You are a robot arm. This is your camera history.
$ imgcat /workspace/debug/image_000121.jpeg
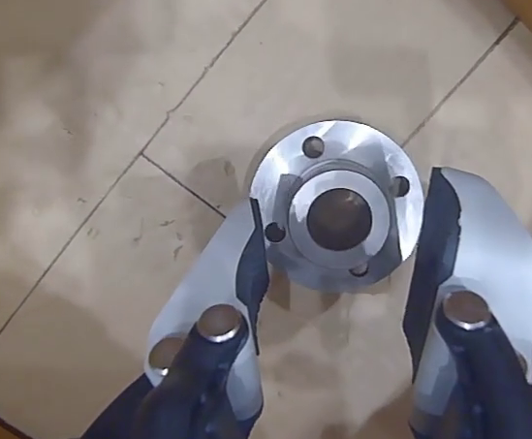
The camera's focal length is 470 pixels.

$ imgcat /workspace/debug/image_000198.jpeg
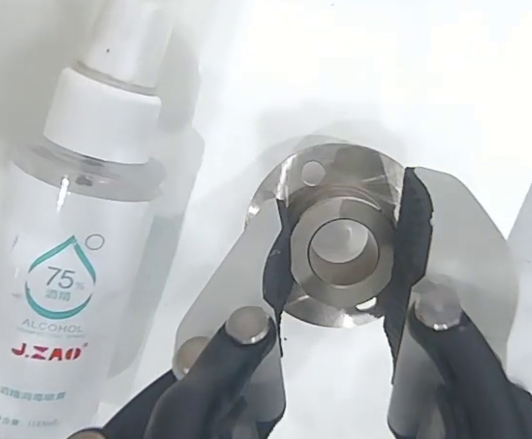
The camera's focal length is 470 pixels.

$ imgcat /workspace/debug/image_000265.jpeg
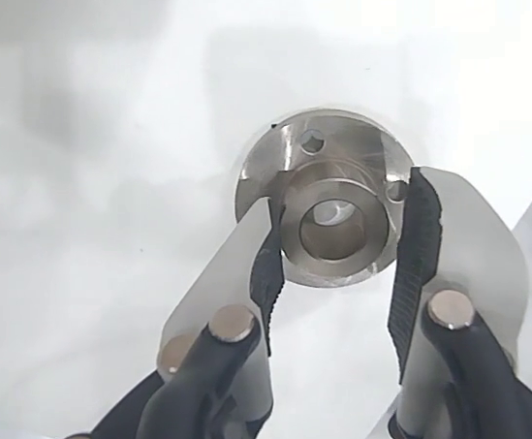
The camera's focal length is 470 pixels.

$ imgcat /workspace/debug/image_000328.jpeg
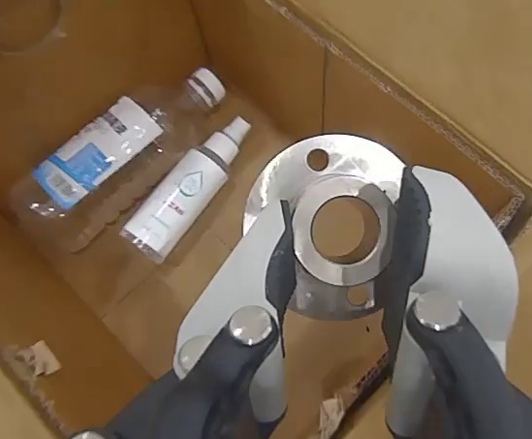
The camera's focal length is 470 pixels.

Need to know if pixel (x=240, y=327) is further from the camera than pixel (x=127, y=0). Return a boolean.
False

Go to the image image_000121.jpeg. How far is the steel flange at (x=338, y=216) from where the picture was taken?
13.8 centimetres

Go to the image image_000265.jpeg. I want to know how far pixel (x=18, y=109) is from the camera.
14.9 centimetres

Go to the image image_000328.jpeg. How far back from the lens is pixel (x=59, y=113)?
36.2 centimetres

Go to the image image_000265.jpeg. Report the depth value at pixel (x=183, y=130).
14.8 centimetres

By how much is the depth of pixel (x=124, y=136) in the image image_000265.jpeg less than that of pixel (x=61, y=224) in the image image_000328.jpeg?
23.1 centimetres

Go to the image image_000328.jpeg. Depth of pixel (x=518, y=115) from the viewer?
21.2 centimetres

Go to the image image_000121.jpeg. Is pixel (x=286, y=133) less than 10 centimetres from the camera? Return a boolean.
False

